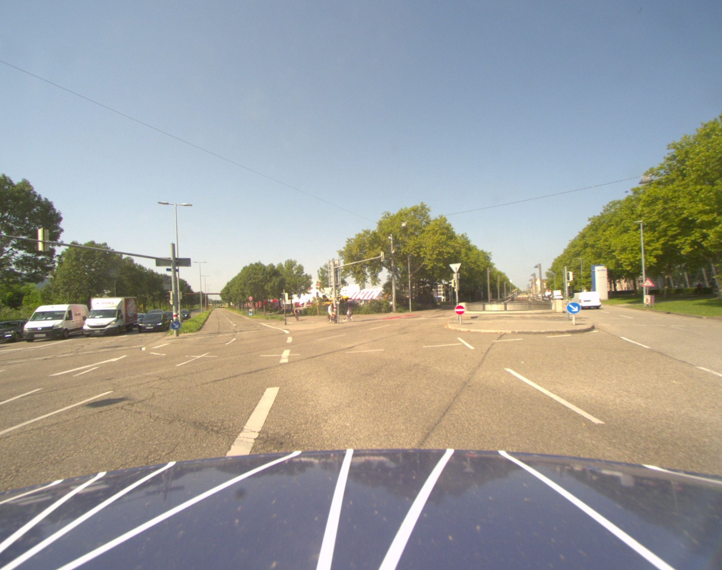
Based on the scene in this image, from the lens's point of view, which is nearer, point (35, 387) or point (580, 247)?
point (35, 387)

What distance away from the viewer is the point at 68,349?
15119mm

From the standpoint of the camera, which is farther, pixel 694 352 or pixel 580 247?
pixel 580 247

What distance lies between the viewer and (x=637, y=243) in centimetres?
3374

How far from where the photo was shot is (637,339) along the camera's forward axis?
1232 centimetres

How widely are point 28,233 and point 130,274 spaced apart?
129 ft

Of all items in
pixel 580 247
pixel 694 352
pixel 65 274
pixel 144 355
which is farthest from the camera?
pixel 580 247

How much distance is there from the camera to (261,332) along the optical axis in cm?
2117

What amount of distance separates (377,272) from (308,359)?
36.2 m

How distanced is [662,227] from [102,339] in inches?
2020

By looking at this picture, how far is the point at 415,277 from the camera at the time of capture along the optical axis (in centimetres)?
4931

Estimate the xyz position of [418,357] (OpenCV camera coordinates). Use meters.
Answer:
(1.76, 2.26, 9.13)

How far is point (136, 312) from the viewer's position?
1055 inches

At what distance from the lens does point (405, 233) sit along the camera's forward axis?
47.3m

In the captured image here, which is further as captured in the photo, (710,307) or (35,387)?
(710,307)

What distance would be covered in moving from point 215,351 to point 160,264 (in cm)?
1077

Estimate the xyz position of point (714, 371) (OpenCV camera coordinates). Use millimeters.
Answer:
(8106, 1990, 7043)

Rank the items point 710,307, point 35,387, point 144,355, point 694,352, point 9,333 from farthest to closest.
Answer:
point 710,307
point 9,333
point 144,355
point 694,352
point 35,387

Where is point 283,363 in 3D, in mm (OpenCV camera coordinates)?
(-2439, 2428, 8984)

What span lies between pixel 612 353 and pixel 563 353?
1.36 meters

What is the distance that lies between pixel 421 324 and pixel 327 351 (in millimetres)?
12931

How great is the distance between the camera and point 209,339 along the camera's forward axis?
17980mm

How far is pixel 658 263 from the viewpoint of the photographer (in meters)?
36.4
